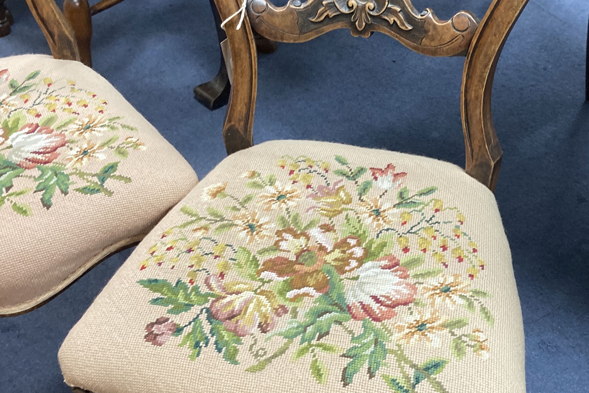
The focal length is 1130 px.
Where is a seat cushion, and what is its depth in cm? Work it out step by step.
Pixel: (318, 313)
Endpoints: (73, 329), (519, 310)
Apparent size = sqrt((519 - 73)^2 + (329 - 310)^2) = 446 px
Physical size: about 45.0 cm
Distance = focal length * physical size / apparent size = 1130 * 45.0 / 446 = 114.0 cm
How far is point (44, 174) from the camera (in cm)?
129.6
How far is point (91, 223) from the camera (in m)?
1.270
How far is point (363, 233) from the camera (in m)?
1.233
